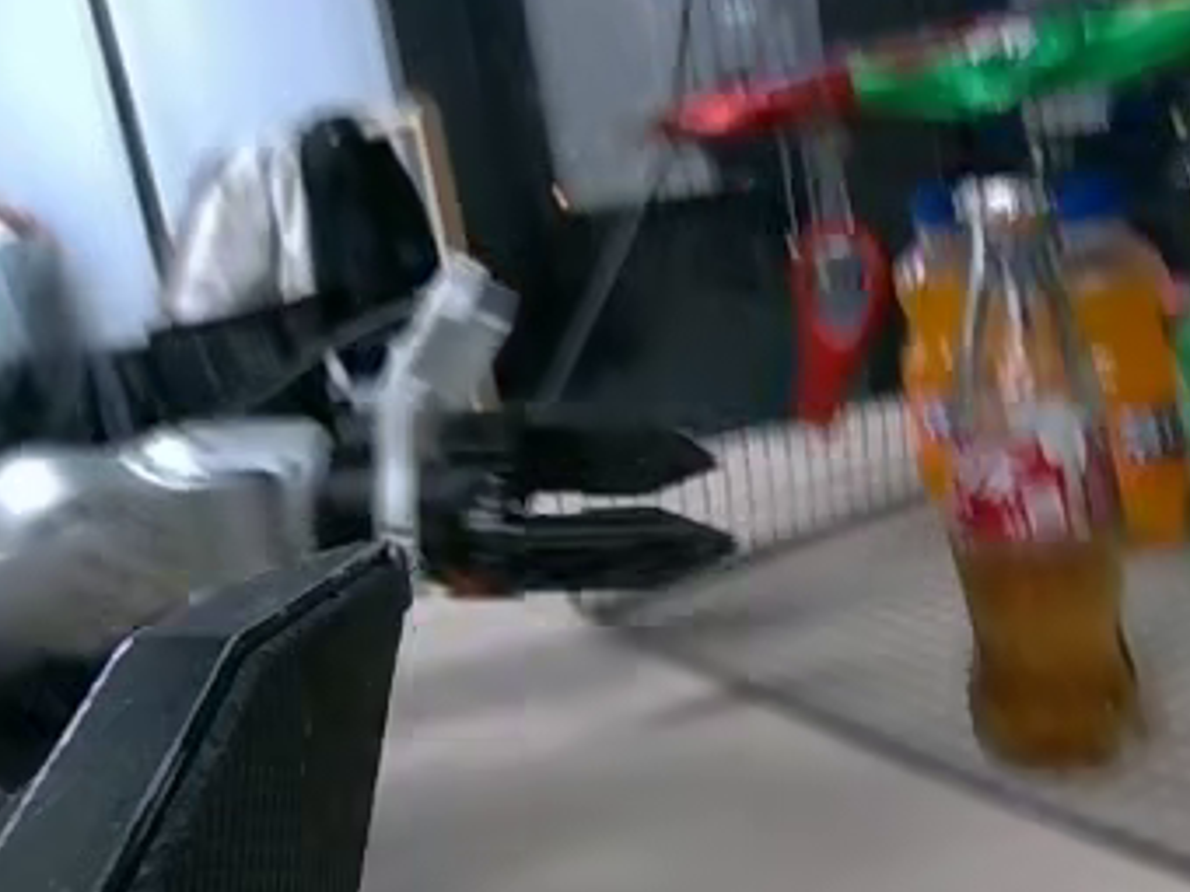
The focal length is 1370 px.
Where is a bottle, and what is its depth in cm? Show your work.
Pixel: (1034, 466)
Endpoints: (1001, 180), (1058, 768)
Size in the image = √((1058 − 1001)² + (768 − 180)²) = 591 px
Physical size ≈ 17.3 cm
Distance from the camera = focal length × physical size / size in the image = 1370 × 17.3 / 591 = 40.1 cm
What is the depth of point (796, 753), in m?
0.452
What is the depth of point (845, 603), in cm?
57.0
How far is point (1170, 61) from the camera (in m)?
0.385
